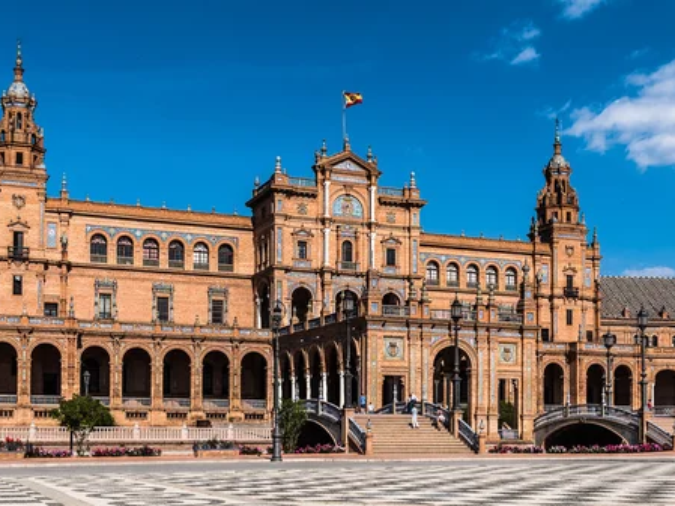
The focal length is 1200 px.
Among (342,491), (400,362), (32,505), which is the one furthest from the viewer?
(400,362)

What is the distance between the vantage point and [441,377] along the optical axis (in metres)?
79.1

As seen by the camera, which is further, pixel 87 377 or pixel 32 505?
pixel 87 377

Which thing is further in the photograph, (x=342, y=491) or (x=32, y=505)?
(x=342, y=491)

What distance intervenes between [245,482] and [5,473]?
10.6m

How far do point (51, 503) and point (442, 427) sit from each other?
130ft

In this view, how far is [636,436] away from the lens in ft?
222

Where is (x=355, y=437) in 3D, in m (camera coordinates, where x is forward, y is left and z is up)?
(59.36, -0.89, -9.18)

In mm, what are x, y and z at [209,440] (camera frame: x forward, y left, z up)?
(56962, 6093, -8962)

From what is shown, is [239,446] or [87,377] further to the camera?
[87,377]

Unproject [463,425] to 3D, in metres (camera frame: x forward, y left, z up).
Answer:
(61.58, -6.49, -8.89)

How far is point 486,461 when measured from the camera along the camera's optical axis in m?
51.3

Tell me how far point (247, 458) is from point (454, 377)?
1317 centimetres

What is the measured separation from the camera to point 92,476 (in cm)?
3704

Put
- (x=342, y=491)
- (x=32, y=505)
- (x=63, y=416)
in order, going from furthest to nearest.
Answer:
(x=63, y=416)
(x=342, y=491)
(x=32, y=505)

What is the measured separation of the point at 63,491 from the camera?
29094mm

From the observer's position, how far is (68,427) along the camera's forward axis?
56.0m

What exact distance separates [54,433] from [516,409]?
29750 mm

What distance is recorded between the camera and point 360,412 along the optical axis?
224ft

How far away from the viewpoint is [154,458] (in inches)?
1972

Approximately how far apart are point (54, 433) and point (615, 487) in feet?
117

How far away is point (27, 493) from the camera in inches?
1126

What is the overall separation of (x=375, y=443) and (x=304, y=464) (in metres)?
12.8
